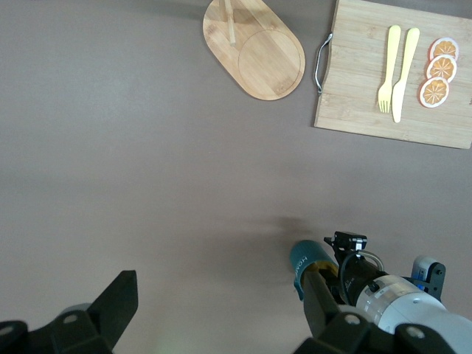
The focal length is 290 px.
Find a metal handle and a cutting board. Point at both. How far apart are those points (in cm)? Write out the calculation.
Metal handle: pixel (330, 36), depth ≈ 53.7 cm
Cutting board: pixel (264, 62), depth ≈ 54.3 cm
Offset across the image ≈ 13.2 cm
Depth offset = 54.3 − 53.7 = 0.6 cm
Distance = √(offset across the image² + depth offset²) = √(13.2² + 0.6²) = 13.2 cm
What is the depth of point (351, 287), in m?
0.400
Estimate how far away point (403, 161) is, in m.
0.601
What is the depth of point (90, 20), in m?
0.524
